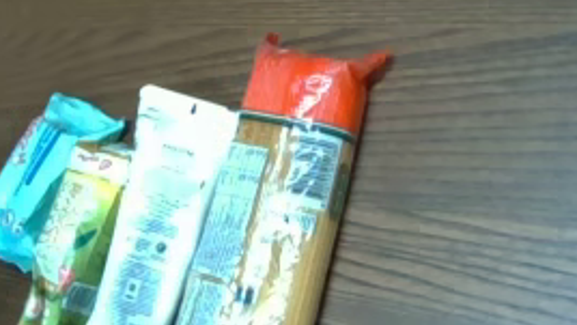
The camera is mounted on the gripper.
[request] Give the depth of the spot at <528, 57> relative to the camera.
Options: 41 centimeters | 6 centimeters | 21 centimeters | 11 centimeters
[reply] 41 centimeters
[request] What's the distance from my viewpoint to the spot at <435, 35>?
Options: 44 centimeters | 285 centimeters | 83 centimeters | 153 centimeters
[reply] 44 centimeters
[request] What's the distance to the spot at <567, 153> from the camera position?
Options: 39 centimeters | 20 centimeters
[reply] 39 centimeters
